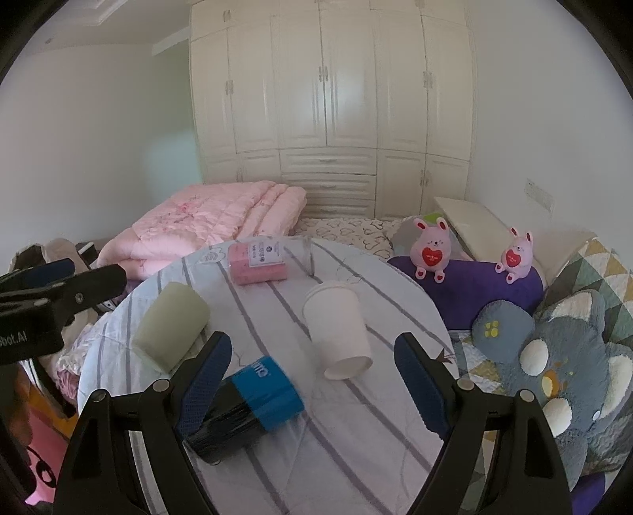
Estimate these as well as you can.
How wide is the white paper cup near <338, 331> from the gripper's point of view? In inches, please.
Around 2.3 in
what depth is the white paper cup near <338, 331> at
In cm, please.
Around 23.5 cm
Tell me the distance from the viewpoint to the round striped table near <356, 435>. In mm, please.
Around 187 mm
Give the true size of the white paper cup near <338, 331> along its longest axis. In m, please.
Around 0.108 m
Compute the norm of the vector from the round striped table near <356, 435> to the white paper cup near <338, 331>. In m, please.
Around 0.106 m
